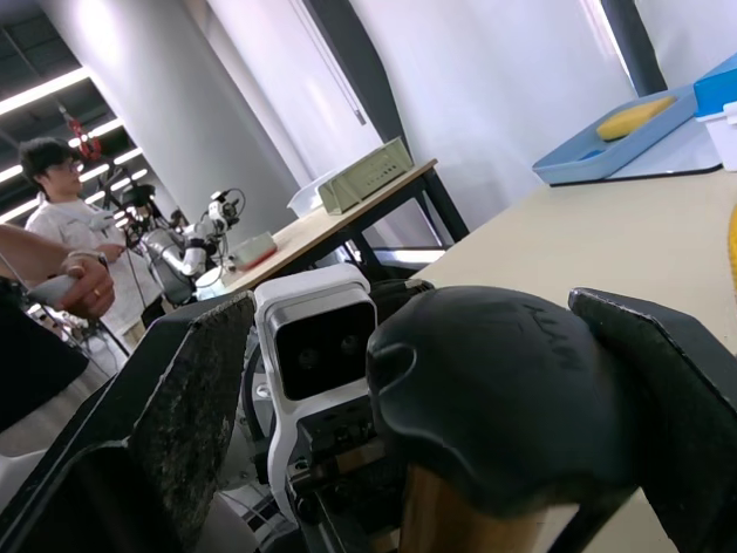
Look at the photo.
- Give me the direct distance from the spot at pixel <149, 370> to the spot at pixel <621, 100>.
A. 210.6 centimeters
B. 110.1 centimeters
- B
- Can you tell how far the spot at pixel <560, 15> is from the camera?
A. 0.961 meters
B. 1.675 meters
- A
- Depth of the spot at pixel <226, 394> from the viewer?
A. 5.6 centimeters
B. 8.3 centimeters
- B
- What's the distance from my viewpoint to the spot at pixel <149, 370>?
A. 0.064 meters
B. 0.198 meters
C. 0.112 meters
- A
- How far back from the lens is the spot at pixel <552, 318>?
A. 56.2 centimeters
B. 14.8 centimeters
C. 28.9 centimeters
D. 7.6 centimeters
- D
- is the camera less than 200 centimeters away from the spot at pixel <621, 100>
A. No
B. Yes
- B
